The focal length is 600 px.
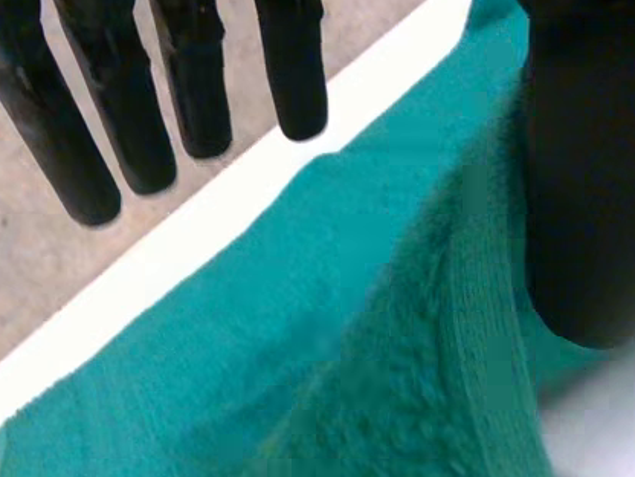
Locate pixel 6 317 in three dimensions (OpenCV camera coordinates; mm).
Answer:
(-309, 78, 577)

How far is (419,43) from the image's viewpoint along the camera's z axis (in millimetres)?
695

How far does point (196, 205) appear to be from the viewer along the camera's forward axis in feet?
2.079

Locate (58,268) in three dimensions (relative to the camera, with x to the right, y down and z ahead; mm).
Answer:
(-264, 30, 598)

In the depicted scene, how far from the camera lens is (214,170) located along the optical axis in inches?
26.49

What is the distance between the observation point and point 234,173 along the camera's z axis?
2.144 ft

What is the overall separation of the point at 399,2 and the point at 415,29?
0.219ft

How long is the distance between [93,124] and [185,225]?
0.455ft

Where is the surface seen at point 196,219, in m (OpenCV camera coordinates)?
(-0.122, -0.019, 0.602)

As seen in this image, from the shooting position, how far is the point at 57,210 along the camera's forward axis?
59.4 centimetres

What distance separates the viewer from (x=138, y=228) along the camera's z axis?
2.087 ft

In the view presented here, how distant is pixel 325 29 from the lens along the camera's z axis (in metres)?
0.730

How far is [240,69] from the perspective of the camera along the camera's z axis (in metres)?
0.682

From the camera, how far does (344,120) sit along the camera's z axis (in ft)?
2.022
